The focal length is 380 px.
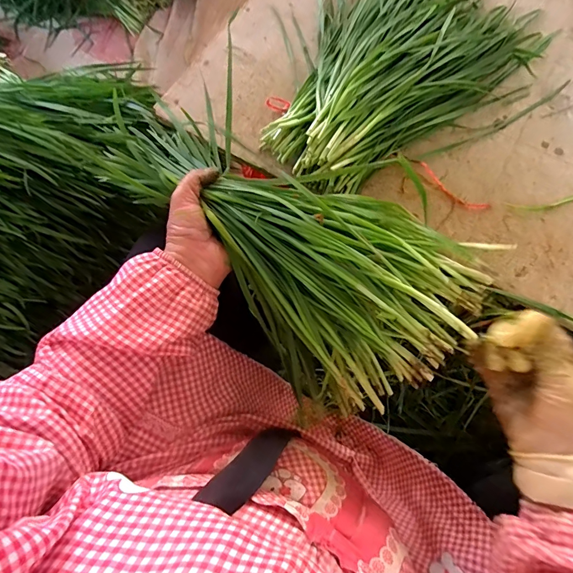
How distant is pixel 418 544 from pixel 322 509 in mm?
127

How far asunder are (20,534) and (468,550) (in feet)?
1.120

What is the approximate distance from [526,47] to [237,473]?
0.668 meters

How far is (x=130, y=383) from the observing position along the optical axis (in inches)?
12.57

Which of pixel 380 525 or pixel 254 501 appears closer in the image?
pixel 254 501

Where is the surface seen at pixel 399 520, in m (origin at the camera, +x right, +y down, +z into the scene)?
(0.119, 0.246, 0.404)

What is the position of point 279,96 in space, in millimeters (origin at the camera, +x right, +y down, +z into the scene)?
(-11, -266, 534)

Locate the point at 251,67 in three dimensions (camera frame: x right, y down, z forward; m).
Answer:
(-0.051, -0.316, 0.552)

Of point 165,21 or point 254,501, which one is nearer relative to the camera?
point 254,501

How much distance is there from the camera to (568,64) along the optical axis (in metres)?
0.540

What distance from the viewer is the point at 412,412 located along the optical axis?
24.07 inches

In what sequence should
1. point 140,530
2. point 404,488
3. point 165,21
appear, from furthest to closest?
point 165,21 > point 404,488 > point 140,530

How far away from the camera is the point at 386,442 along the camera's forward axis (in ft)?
1.544

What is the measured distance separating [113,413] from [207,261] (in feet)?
0.483

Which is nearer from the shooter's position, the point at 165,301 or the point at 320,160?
the point at 165,301

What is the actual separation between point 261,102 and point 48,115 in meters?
0.362

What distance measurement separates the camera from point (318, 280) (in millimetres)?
339

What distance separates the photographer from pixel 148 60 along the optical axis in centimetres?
108.2

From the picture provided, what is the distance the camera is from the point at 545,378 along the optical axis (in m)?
0.274

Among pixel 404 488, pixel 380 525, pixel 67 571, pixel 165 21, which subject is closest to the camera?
pixel 67 571

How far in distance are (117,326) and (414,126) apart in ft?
1.364

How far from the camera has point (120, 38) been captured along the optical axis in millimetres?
1089

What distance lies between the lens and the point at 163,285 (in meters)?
0.323
